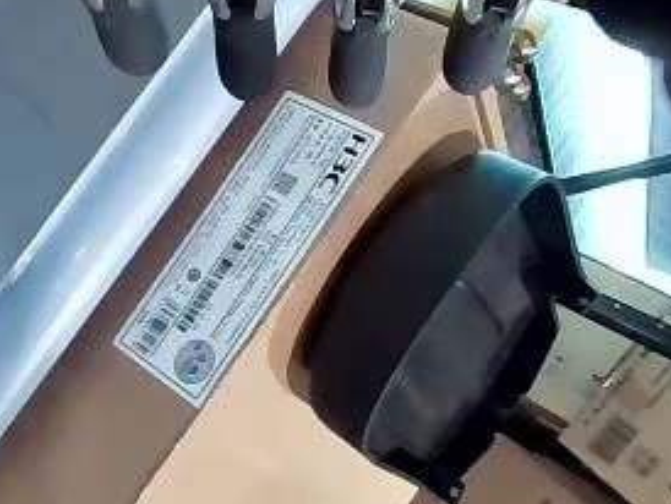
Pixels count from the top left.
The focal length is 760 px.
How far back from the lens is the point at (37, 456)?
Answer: ~286 mm
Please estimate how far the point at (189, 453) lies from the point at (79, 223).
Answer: ~102 mm
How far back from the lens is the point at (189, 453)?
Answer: ~282 mm
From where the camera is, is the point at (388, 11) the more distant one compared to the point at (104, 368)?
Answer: no
